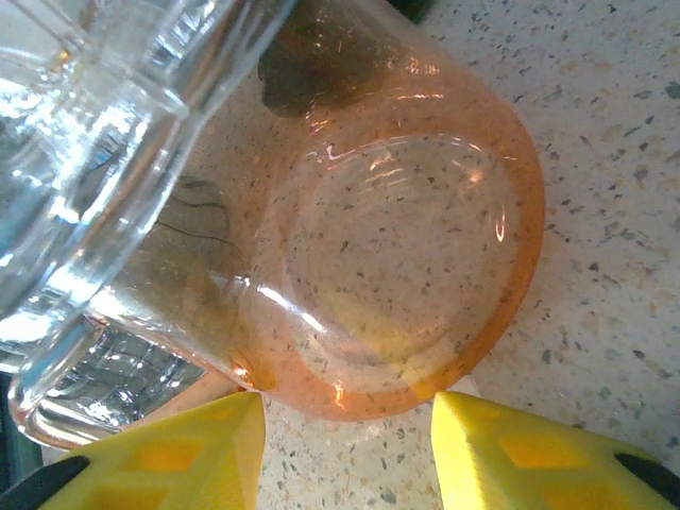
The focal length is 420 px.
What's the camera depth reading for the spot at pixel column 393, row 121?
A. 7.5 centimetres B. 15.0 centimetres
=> B.
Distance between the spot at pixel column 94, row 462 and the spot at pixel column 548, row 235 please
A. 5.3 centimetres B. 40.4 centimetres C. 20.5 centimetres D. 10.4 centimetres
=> D.
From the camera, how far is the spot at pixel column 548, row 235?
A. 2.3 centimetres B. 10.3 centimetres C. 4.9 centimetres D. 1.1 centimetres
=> B.
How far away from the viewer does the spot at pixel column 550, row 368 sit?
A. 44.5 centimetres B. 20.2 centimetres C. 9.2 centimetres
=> C.
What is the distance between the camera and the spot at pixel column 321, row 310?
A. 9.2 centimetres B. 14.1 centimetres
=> B.
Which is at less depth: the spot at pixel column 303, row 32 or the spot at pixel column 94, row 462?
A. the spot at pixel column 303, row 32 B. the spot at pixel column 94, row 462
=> B.
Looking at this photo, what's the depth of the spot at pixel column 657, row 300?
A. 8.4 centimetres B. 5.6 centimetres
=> A.
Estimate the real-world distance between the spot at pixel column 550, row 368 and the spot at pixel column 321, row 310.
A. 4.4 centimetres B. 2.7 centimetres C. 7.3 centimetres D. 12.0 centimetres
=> C.
